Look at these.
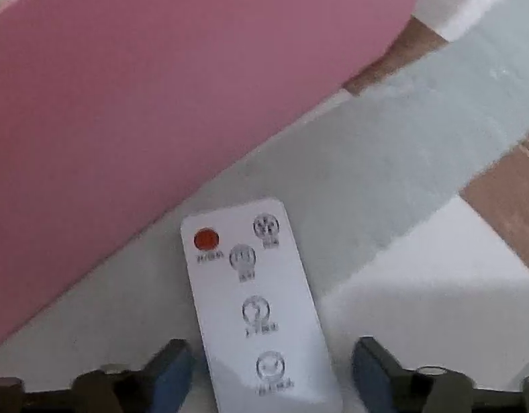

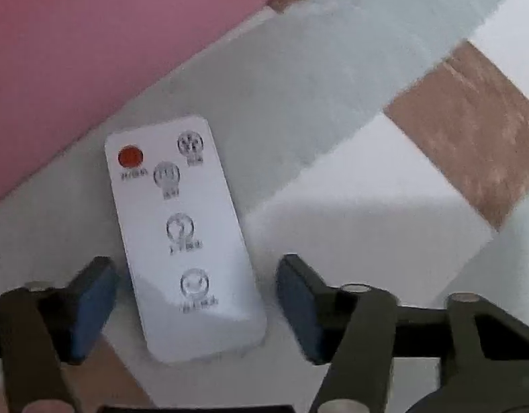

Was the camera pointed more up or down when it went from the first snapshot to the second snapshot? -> down
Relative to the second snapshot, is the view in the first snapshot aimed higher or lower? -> higher
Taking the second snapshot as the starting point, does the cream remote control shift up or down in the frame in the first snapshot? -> down
